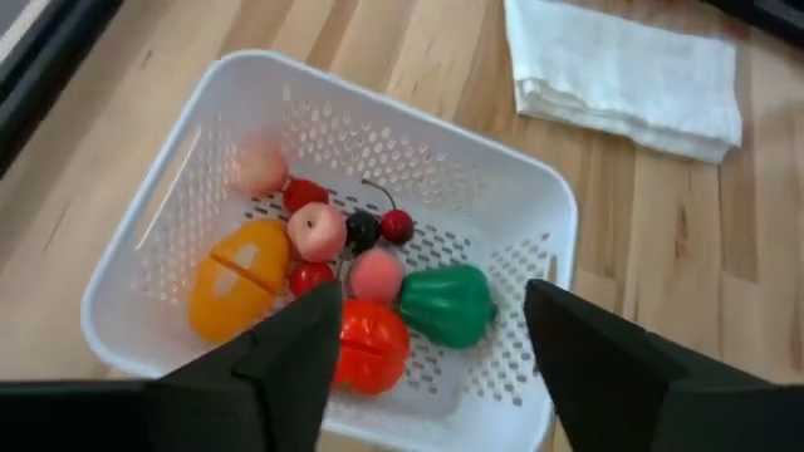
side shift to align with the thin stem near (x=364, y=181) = left by 0.037 meters
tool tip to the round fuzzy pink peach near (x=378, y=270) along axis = 0.116 meters
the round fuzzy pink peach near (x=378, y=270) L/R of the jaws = left
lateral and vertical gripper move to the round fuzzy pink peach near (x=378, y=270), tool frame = left by 0.026 meters, down by 0.047 meters
